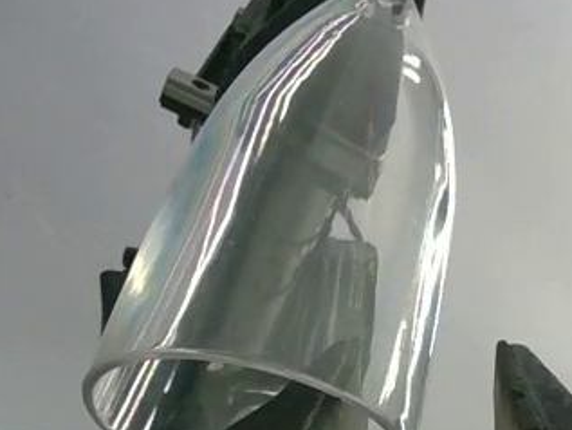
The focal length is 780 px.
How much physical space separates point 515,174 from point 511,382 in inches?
29.59

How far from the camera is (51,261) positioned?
79.5 cm

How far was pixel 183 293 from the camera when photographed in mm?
138

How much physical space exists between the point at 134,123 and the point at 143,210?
0.084 m

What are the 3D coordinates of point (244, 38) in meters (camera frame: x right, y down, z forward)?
(-0.014, -0.065, 0.298)

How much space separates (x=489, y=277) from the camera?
0.850 meters

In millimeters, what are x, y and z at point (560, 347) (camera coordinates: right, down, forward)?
(325, 158, 882)

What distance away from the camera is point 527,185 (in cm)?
82.8

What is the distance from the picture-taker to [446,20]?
777 millimetres

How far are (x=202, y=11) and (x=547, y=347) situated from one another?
52.7 centimetres

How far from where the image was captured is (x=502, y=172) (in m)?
0.821

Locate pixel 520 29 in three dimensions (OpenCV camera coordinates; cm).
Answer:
(24.3, -19.3, 78.6)

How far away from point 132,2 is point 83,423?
0.419 meters

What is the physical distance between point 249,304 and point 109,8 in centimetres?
65.7

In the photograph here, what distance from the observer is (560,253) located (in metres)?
0.852

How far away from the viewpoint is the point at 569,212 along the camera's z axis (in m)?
0.840

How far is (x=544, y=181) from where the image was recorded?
82.8 cm
